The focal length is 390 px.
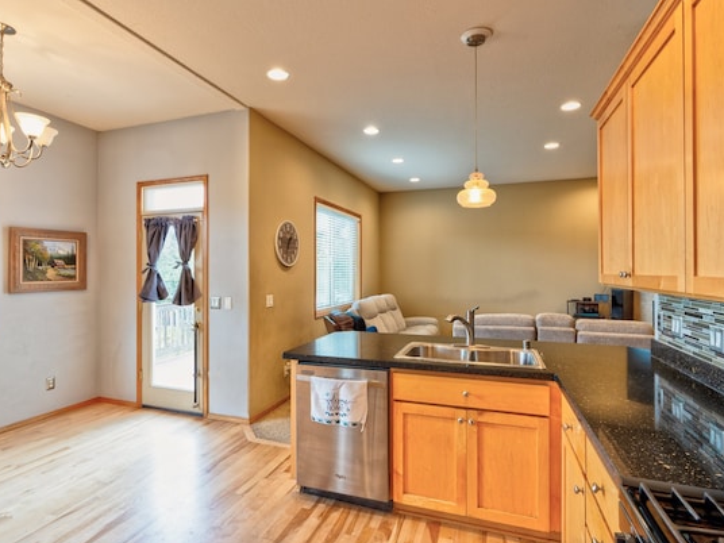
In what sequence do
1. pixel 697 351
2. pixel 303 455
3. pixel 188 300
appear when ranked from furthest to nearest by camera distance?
pixel 188 300
pixel 303 455
pixel 697 351

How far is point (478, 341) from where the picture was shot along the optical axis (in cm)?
275

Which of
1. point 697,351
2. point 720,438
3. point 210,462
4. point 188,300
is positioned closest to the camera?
point 720,438

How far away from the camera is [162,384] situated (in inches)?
155

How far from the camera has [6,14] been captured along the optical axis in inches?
86.0

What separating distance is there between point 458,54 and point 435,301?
16.8 feet

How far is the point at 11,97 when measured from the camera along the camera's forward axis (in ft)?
10.6

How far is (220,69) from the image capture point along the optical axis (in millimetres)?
2855

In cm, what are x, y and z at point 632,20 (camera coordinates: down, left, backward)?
(-148, -159, -236)

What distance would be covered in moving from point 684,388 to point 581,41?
2157 millimetres

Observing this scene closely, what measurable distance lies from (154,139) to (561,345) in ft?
13.3

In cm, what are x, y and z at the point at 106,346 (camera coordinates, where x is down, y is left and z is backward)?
(79, 272, -410)

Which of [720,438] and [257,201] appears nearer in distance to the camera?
[720,438]

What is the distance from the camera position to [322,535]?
2090mm

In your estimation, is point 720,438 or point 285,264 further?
point 285,264

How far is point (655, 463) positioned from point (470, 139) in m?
4.01

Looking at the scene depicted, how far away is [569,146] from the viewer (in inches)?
192

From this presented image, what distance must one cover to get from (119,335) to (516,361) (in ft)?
12.6

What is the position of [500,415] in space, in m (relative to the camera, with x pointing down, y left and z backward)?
(0.72, -0.69, -2.01)

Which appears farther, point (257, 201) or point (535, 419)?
point (257, 201)

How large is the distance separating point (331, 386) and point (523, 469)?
3.45 feet

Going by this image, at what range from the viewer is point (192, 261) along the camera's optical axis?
12.5ft

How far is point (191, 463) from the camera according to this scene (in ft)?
9.36
